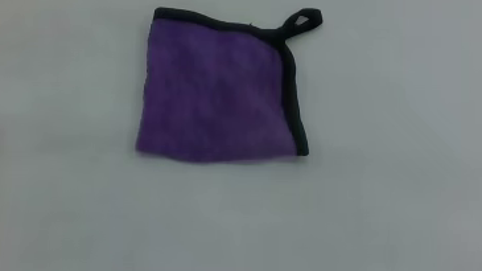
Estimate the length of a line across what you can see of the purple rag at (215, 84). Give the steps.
Actual span: about 10.6 cm
Edges: (146, 84), (295, 86)
Apparent span = sqrt((295 - 146)^2 + (86 - 84)^2) = 149 px
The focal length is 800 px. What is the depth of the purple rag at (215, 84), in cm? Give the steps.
Depth = focal length * actual span / apparent span = 800 * 10.6 / 149 = 56.9 cm
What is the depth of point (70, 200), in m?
0.530
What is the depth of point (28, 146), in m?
0.551
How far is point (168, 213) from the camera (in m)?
0.525
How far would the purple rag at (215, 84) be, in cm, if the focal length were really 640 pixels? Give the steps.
Depth = focal length * actual span / apparent span = 640 * 10.6 / 149 = 45.5 cm
